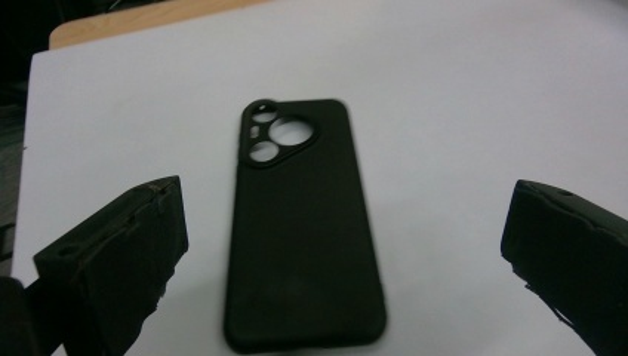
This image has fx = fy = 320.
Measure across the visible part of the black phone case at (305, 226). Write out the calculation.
Actual span ≈ 7.5 cm
Opposite edges: (233, 226), (368, 226)
Apparent span = 368 - 233 = 135 px
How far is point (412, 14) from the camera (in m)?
0.322
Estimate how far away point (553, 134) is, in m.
0.227
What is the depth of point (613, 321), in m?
0.063
